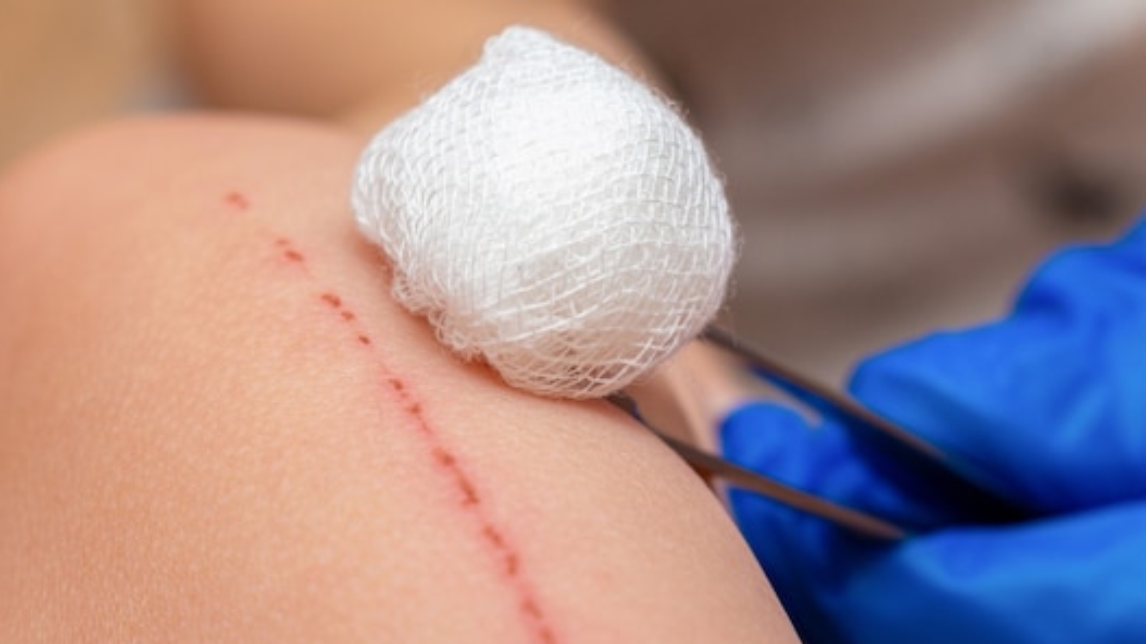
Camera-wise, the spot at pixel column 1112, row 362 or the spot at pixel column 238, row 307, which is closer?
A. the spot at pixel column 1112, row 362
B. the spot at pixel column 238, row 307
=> B
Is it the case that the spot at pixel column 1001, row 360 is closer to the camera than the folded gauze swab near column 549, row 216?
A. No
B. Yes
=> A
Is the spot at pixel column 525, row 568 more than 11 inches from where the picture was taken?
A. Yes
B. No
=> B
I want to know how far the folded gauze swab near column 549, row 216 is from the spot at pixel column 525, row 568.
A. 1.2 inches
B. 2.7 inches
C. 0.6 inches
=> A
